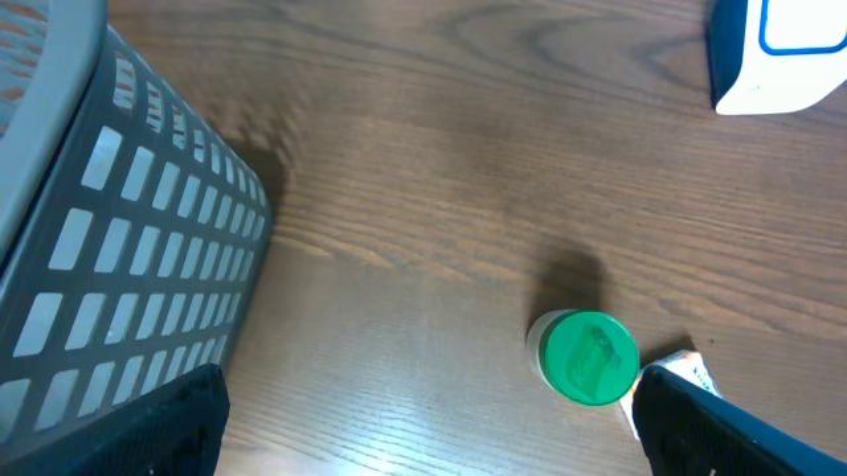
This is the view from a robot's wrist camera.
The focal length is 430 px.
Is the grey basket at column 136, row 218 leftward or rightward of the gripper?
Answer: left
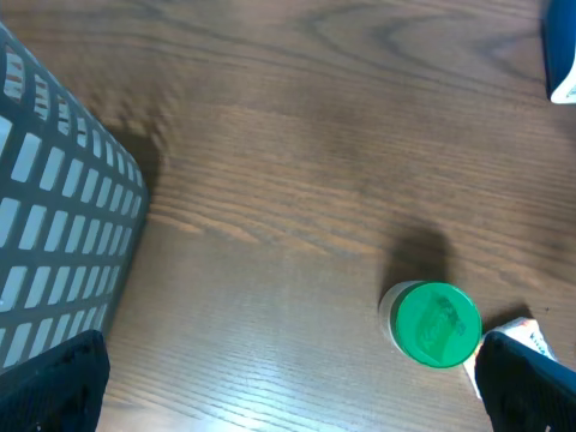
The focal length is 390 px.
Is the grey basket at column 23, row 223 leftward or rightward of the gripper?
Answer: left
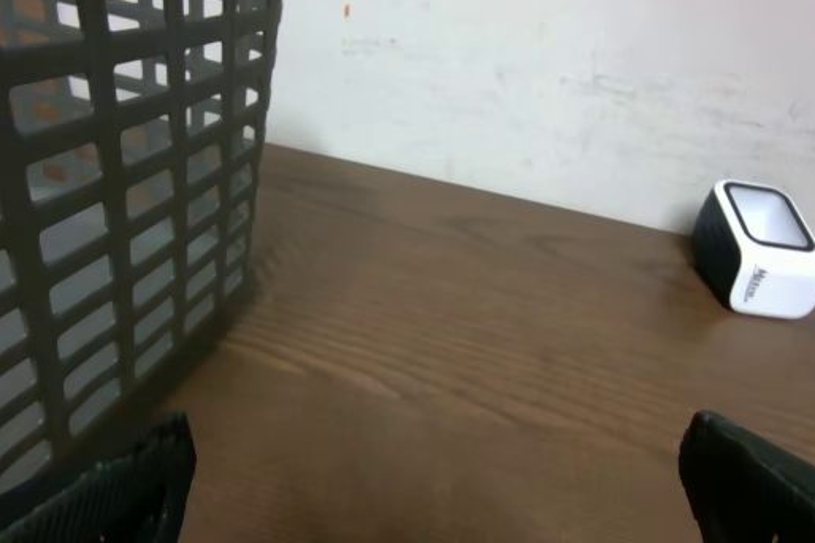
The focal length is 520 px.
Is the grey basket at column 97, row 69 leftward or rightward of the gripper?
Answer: left
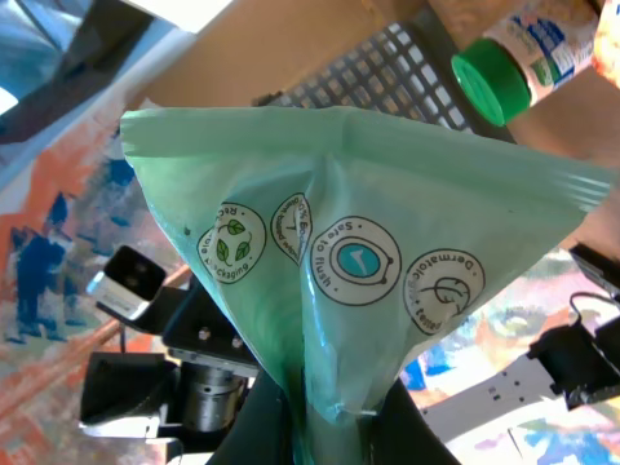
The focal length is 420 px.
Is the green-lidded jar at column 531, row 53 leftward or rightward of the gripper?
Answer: right
